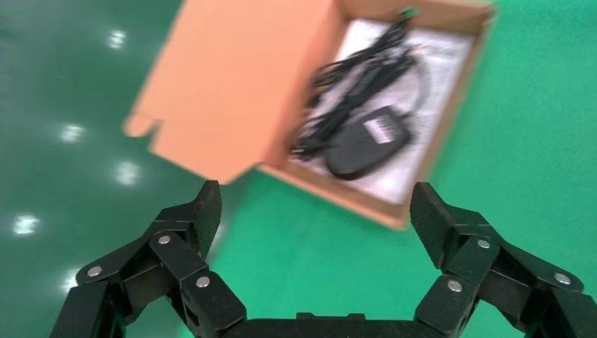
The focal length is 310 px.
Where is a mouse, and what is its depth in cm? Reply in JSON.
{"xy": [369, 144], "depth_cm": 34.6}
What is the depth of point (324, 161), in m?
0.370
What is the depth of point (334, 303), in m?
0.349
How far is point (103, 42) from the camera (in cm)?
63.8
